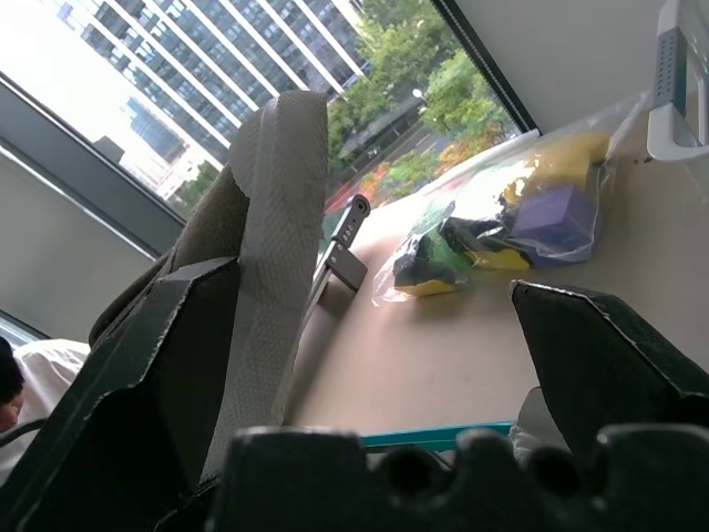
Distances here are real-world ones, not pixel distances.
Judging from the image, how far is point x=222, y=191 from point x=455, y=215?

Straight line: 14.8 in.

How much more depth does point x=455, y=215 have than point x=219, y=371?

About 15.0 in.

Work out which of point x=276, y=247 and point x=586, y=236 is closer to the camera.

Point x=276, y=247 is the nearer one.

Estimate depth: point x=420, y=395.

I'd estimate 16.2 in.

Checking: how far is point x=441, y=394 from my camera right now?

Maybe 15.5 in.

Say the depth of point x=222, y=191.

4.8 in from the camera.

